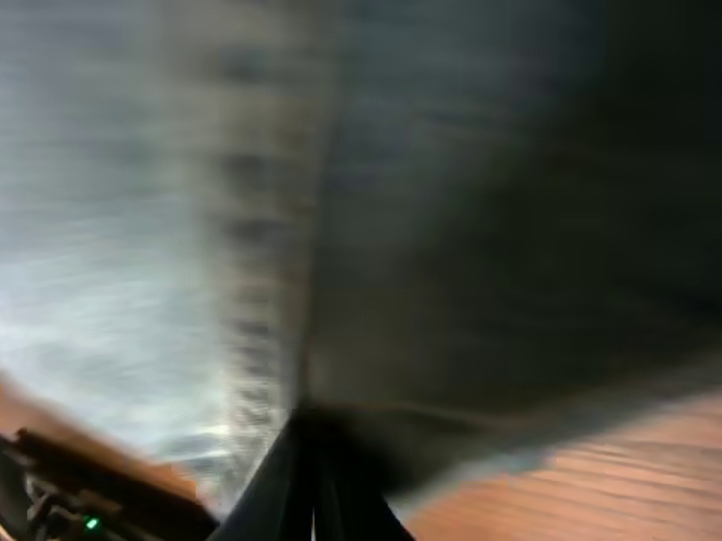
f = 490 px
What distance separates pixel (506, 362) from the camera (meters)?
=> 0.101 meters.
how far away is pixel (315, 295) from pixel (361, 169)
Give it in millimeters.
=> It's about 36 millimeters.
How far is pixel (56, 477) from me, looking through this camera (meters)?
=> It's 0.359 meters away.
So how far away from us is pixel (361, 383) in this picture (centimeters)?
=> The camera is 12.4 centimeters from pixel (361, 383).
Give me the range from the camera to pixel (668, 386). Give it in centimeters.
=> The depth is 9.1 centimeters.
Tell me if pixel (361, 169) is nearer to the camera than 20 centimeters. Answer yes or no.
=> Yes.
